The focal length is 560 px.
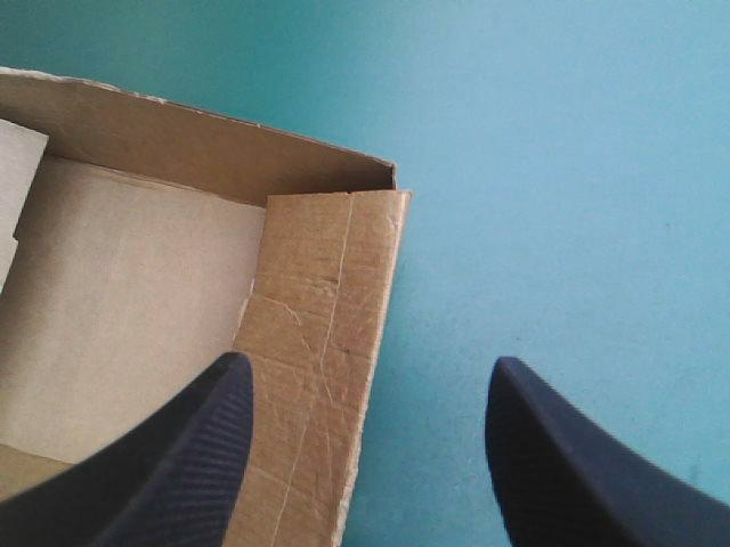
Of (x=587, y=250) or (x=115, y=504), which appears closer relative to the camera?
(x=115, y=504)

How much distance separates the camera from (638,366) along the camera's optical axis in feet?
1.090

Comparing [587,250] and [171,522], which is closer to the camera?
[171,522]

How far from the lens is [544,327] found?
0.338 metres

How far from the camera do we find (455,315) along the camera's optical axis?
1.117 feet

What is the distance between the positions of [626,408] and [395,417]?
0.437 ft

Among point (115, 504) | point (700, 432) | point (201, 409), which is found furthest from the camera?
point (700, 432)

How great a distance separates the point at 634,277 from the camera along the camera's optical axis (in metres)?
0.343

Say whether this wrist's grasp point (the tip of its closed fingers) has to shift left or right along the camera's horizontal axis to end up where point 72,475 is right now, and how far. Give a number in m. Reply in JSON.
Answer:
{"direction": "left", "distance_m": 0.039}

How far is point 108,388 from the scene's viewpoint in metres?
0.328

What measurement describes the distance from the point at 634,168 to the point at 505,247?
9.7 centimetres

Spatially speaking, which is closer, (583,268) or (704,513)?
(704,513)

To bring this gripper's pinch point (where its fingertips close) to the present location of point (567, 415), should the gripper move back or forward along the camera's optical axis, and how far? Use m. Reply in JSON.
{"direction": "back", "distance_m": 0.029}

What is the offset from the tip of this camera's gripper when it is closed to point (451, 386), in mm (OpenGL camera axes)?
(50, -50, -210)

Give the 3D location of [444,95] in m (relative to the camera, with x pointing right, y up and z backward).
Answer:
(0.052, 0.099, -0.368)

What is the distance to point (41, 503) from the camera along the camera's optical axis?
6.6 centimetres

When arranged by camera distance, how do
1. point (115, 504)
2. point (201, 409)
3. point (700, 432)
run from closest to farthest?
1. point (115, 504)
2. point (201, 409)
3. point (700, 432)

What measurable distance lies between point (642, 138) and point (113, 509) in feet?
1.225

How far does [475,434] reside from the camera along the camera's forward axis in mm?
327

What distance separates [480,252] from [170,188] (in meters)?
0.196

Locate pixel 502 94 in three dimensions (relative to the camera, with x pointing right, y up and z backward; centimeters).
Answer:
(9.0, 10.0, -36.8)

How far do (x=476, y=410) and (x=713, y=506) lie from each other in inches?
10.59

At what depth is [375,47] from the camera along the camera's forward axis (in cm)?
37.6

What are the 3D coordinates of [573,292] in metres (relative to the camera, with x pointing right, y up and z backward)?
(0.126, -0.027, -0.342)

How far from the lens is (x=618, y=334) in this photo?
336 mm

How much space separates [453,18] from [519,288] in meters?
0.185

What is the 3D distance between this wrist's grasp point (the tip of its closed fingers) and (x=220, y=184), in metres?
0.230
